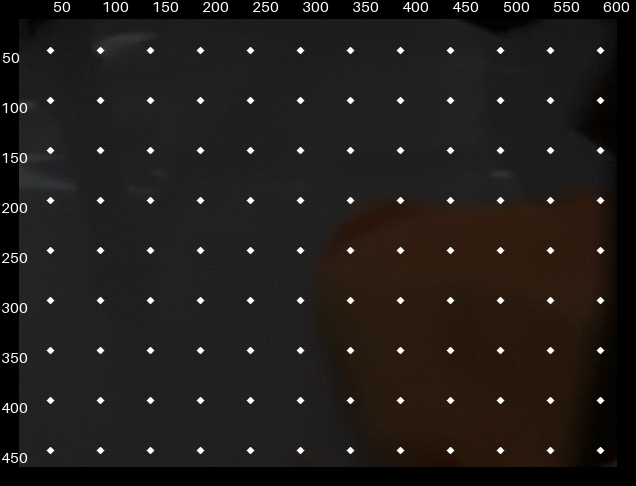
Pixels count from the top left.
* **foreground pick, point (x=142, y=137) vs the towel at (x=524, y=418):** The towel at (x=524, y=418).
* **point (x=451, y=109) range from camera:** 457 mm.
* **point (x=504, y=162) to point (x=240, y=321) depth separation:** 80 mm.
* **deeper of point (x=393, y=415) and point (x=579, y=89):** Point (x=579, y=89).
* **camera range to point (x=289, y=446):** 262 mm.
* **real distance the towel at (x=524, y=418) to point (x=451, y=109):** 257 mm.
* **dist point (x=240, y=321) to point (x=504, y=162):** 145 mm.
